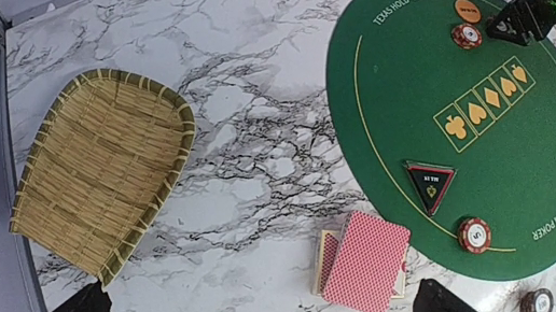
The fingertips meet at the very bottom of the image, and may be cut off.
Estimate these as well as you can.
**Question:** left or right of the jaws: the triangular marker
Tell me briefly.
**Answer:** My answer: right.

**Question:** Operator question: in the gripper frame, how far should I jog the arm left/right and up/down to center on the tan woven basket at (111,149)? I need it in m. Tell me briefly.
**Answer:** Move 0.160m left and 0.097m down.

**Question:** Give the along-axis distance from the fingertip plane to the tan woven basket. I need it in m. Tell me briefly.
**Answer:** I'd say 0.262m.

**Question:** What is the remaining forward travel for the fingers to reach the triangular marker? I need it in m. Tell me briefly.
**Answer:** Around 0.251m to go.

